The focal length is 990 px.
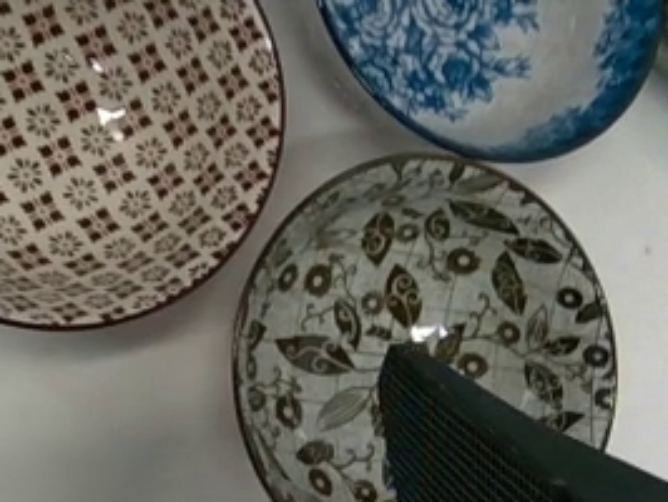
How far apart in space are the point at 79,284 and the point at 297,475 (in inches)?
3.50

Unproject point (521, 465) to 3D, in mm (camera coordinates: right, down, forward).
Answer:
(18, 21, 100)

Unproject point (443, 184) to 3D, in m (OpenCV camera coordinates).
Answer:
(0.030, -0.019, 0.288)

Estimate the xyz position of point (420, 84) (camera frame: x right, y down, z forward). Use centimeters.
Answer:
(2.7, -5.4, 32.8)

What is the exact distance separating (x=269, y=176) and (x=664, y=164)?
19.3cm

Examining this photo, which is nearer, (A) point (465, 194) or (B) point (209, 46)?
(B) point (209, 46)

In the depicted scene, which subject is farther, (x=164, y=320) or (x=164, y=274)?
(x=164, y=320)

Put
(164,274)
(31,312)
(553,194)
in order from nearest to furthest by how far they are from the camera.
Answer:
(31,312) → (164,274) → (553,194)

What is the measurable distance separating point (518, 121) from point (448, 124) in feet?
0.069

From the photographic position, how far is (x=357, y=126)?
0.328 meters

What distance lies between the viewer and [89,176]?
0.275 meters

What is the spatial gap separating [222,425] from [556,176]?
15.0 centimetres

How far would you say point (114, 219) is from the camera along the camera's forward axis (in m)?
0.271

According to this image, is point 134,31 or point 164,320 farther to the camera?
point 164,320

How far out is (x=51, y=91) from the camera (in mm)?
273

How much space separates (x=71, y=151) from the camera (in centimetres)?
27.4

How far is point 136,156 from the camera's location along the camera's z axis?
278 mm

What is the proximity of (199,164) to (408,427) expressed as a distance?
145 mm

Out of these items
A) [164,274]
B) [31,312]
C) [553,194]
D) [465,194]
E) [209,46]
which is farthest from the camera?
[553,194]

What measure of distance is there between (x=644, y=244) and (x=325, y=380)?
0.139 meters

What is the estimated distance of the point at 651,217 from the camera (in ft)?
1.253

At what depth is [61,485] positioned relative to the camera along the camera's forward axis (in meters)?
0.279

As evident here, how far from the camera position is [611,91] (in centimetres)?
31.3
